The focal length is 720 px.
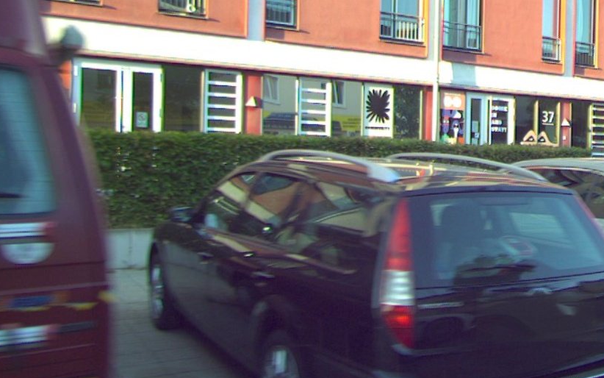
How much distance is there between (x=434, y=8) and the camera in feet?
61.4

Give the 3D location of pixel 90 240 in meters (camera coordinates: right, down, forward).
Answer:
(-0.71, 0.17, 2.70)

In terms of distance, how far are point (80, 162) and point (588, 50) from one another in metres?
21.4

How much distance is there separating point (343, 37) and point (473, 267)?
14.8 meters

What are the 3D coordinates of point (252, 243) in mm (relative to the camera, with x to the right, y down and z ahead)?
(-268, 302, 4385)

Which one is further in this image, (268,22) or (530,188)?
(268,22)

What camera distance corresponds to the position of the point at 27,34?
286 centimetres

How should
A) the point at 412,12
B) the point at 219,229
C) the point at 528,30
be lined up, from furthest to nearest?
the point at 528,30, the point at 412,12, the point at 219,229

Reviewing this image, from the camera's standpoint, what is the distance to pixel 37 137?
8.90 ft

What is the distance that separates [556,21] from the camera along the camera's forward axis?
20786 millimetres

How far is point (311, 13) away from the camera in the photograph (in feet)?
57.6

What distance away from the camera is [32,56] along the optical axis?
9.31 feet

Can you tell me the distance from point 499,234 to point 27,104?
2.16 m

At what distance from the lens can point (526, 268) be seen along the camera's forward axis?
3.24 meters

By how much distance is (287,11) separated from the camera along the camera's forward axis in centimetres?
1745

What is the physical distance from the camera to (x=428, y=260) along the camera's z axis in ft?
10.8

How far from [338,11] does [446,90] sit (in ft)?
12.1

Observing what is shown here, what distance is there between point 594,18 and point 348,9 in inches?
339

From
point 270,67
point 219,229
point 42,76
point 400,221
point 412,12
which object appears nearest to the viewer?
point 42,76

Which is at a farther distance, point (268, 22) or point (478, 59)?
point (478, 59)

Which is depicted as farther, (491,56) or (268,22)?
(491,56)

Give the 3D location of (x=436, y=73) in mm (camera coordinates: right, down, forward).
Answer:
(3628, -2986, 19053)

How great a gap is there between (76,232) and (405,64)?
1665 centimetres
